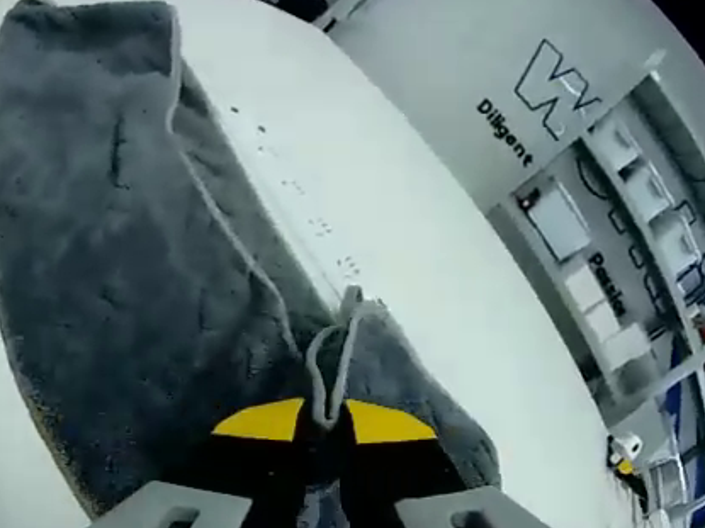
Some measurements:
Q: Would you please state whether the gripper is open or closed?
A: The gripper appears to be closed on part of the cloth.
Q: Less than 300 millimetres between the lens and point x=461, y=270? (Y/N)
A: N
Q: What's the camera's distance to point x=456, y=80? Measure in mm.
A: 2184 millimetres
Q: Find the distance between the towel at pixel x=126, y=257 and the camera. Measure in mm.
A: 149 millimetres
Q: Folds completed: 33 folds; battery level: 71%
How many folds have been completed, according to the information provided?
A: 33 folds
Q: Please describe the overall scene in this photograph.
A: A gripper with black and yellow fingers is positioned over a white surface on which a gray cloth with a light-colored edge lies. In the background, there are shelves holding various items and a pale wall bearing dark lettering. The view is tilted and curved, as if taken through a wide-angle lens.
